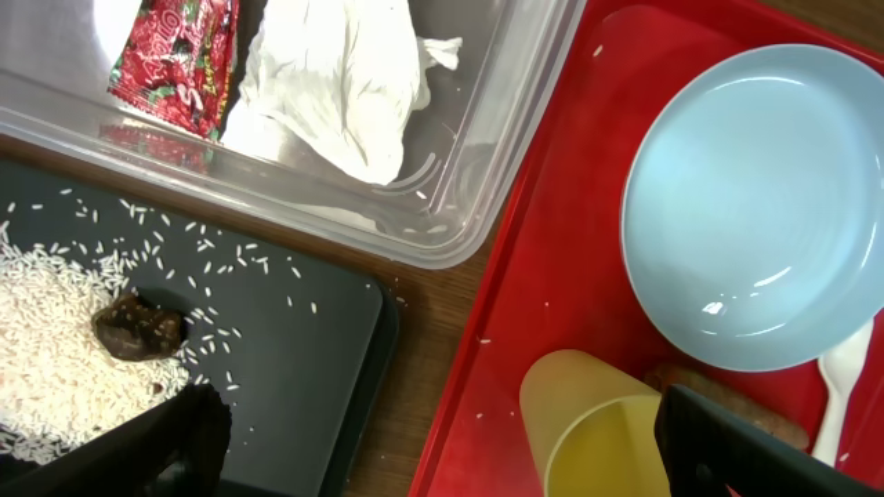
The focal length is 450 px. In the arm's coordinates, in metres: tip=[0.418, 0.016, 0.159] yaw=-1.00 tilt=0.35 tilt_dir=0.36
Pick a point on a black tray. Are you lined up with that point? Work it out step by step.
Black tray: pixel (289, 373)
Spot straight below the gripper: (419, 274)
Offset right in the picture ≈ -0.076 m
Offset up in the picture ≈ -0.059 m
Picture right, in the arm's axes = (cos(yaw), sin(yaw)) = (cos(-1.00), sin(-1.00)) = (0.540, -0.841)
Picture up, in the arm's axes = (-sin(yaw), cos(yaw)) = (0.841, 0.540)
Move = offset right * picture right + offset up * picture up = -0.076 * (0.540, -0.841) + (-0.059) * (0.841, 0.540) = (-0.091, 0.032) m
Goal = tip + move = (0.418, 0.016) + (-0.091, 0.032) = (0.327, 0.048) m
Length of the move = sqrt((-0.091)^2 + 0.032^2) = 0.096 m
Lined up (within 0.02 m)? 0.096 >= 0.02, so no
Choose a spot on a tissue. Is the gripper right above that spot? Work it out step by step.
Tissue: pixel (339, 83)
Spot straight below the gripper: (419, 274)
Offset right in the picture ≈ -0.041 m
Offset up in the picture ≈ 0.099 m
Picture right, in the arm's axes = (cos(yaw), sin(yaw)) = (cos(-1.00), sin(-1.00)) = (0.540, -0.841)
Picture up, in the arm's axes = (-sin(yaw), cos(yaw)) = (0.841, 0.540)
Move = offset right * picture right + offset up * picture up = -0.041 * (0.540, -0.841) + 0.099 * (0.841, 0.540) = (0.061, 0.088) m
Goal = tip + move = (0.418, 0.016) + (0.061, 0.088) = (0.479, 0.104) m
Length of the move = sqrt(0.061^2 + 0.088^2) = 0.107 m
Lined up (within 0.02 m)? 0.107 >= 0.02, so no
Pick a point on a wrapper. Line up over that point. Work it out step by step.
Wrapper: pixel (174, 55)
Spot straight below the gripper: (419, 274)
Offset right in the picture ≈ -0.122 m
Offset up in the picture ≈ 0.112 m
Picture right, in the arm's axes = (cos(yaw), sin(yaw)) = (cos(-1.00), sin(-1.00)) = (0.540, -0.841)
Picture up, in the arm's axes = (-sin(yaw), cos(yaw)) = (0.841, 0.540)
Move = offset right * picture right + offset up * picture up = -0.122 * (0.540, -0.841) + 0.112 * (0.841, 0.540) = (0.028, 0.163) m
Goal = tip + move = (0.418, 0.016) + (0.028, 0.163) = (0.446, 0.179) m
Length of the move = sqrt(0.028^2 + 0.163^2) = 0.165 m
Lined up already (within 0.02 m)? 0.165 >= 0.02, so no
